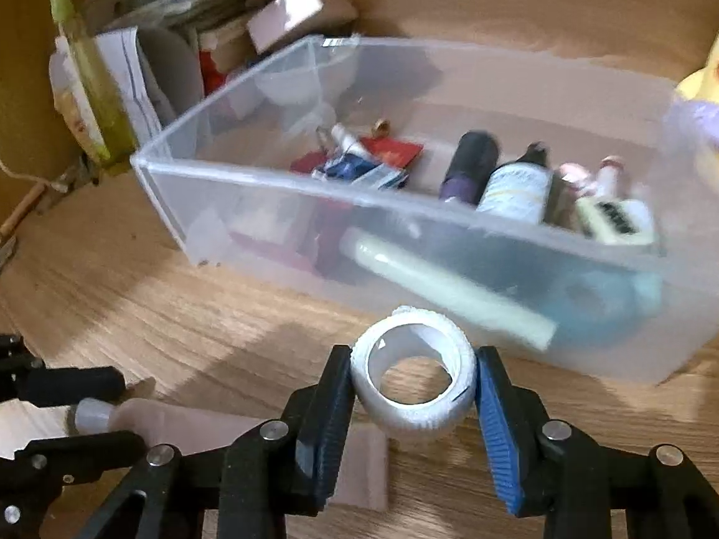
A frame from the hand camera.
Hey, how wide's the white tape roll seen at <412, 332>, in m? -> Just about 0.04 meters.
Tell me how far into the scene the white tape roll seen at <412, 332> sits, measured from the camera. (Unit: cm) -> I'd say 12 centimeters.
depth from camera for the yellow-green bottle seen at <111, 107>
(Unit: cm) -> Roughly 26 centimeters.
